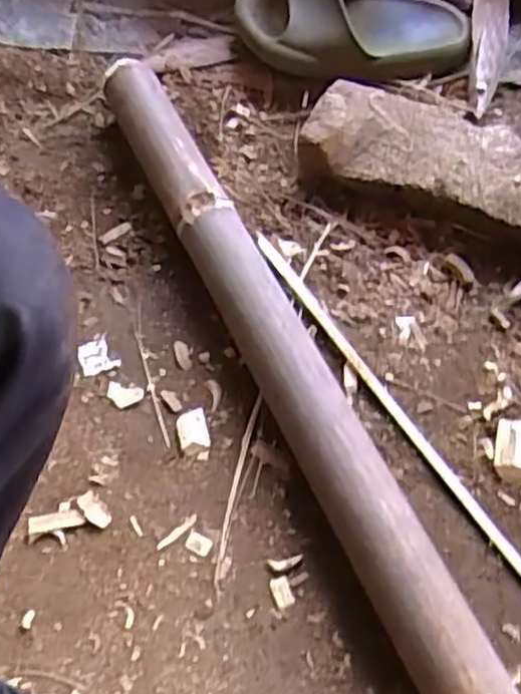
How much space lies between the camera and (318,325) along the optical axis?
2.083ft

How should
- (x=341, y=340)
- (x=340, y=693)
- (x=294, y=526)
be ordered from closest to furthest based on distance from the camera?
(x=340, y=693) → (x=294, y=526) → (x=341, y=340)

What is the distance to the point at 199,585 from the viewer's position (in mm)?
534

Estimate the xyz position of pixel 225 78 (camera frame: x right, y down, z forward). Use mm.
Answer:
(-35, -274, 750)

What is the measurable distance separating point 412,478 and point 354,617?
114 millimetres

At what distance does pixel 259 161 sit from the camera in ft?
2.37

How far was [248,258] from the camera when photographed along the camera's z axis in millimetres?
599

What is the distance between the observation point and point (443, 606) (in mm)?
470

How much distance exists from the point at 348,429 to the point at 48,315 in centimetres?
30.5

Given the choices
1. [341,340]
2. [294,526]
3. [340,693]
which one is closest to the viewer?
[340,693]

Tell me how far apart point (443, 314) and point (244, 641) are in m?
0.32

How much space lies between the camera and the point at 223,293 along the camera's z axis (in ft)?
2.00

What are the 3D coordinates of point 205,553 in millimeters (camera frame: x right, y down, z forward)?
(-40, 152, 546)

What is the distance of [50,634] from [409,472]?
0.29 meters

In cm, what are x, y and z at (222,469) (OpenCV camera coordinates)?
(-2.9, 9.6, 57.6)

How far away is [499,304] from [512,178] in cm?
11.6

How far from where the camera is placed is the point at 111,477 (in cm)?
58.0

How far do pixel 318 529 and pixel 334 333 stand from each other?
17.1cm

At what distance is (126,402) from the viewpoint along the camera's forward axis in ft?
2.00

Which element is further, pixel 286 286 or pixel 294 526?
pixel 286 286

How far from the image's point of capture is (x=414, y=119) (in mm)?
683

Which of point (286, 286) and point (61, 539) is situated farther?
point (286, 286)

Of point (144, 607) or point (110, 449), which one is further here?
point (110, 449)
